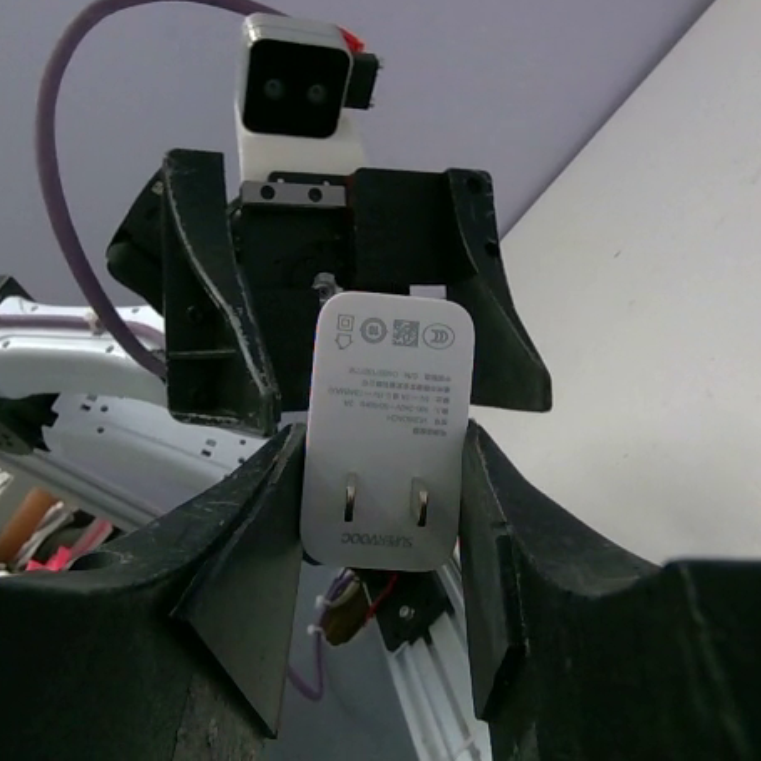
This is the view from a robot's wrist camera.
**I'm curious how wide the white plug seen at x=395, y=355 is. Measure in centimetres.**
roughly 3.0 cm

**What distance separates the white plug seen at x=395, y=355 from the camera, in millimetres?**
Roughly 129 mm from the viewpoint.

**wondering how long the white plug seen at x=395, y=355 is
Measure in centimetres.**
Estimated 5.3 cm.

